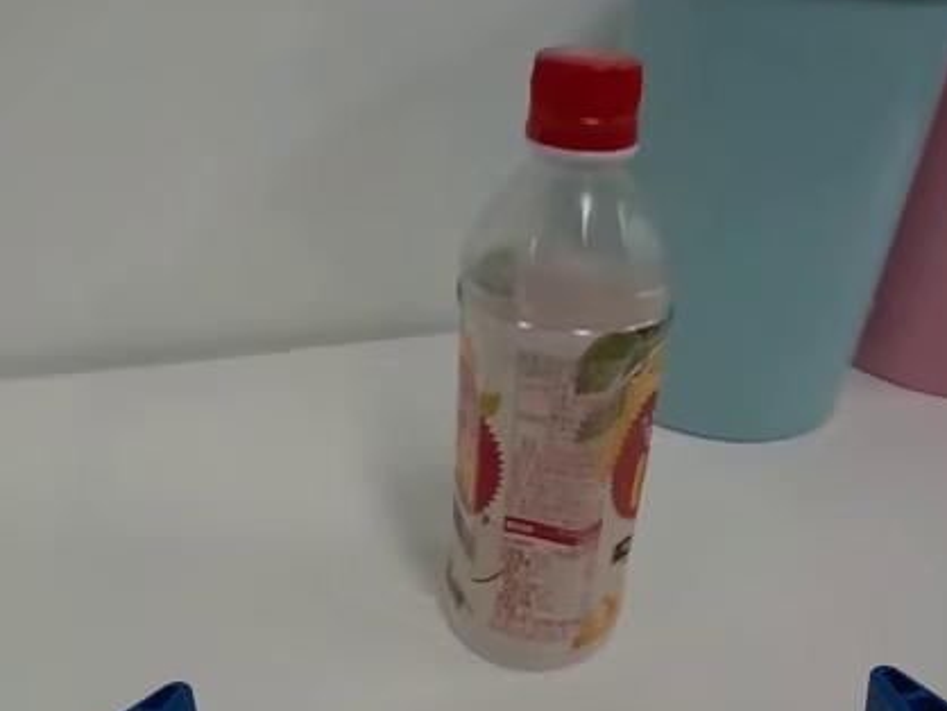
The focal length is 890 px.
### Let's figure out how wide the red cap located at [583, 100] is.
Around 3.0cm, I'd say.

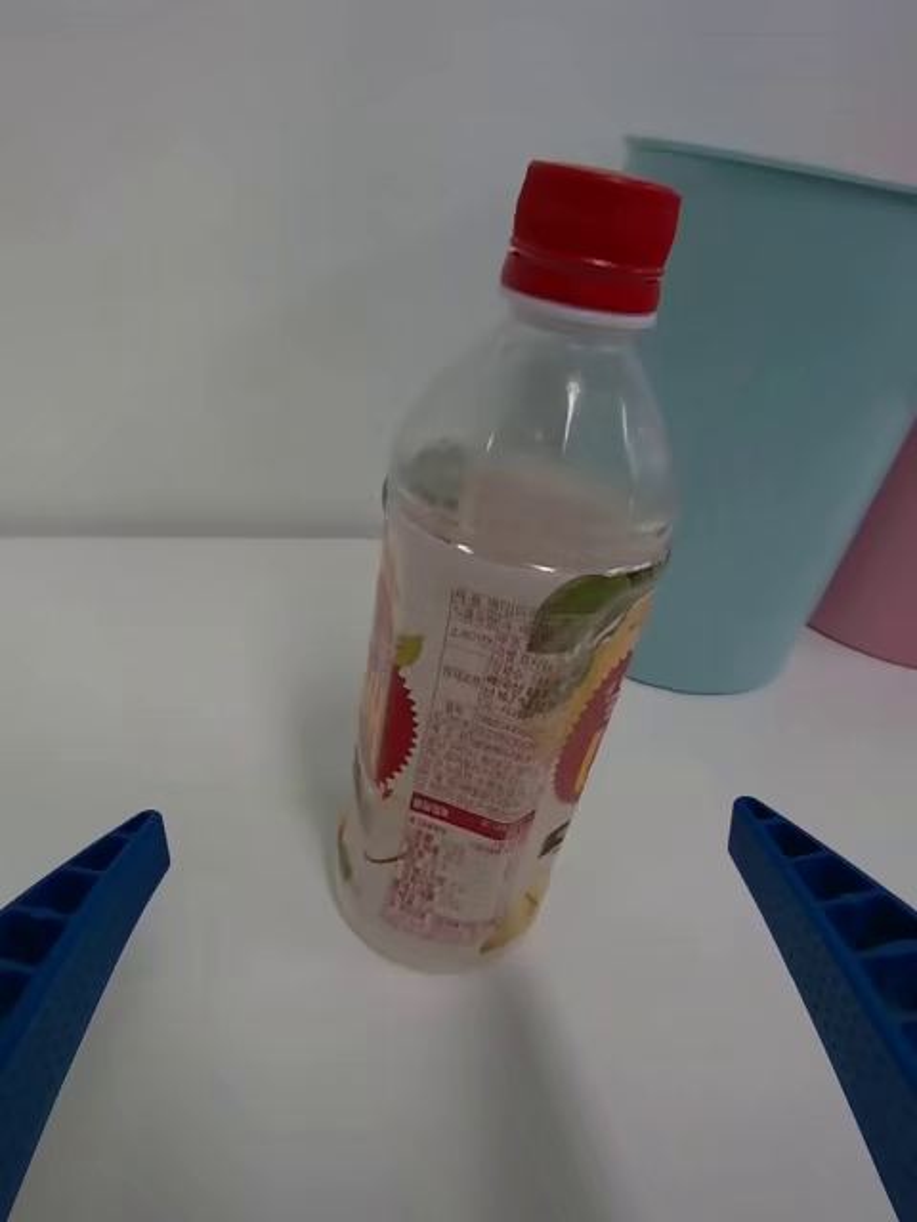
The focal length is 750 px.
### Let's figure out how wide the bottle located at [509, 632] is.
Around 6.2cm, I'd say.

